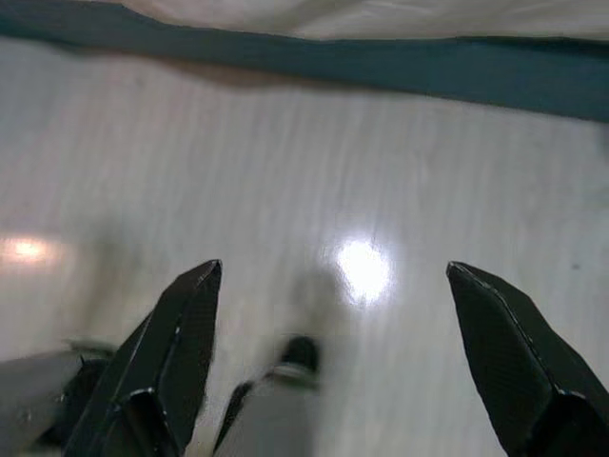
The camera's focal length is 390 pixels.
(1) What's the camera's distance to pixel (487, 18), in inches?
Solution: 18.8
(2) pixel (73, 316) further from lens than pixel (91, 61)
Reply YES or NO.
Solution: NO
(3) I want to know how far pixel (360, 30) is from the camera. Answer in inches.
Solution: 20.8
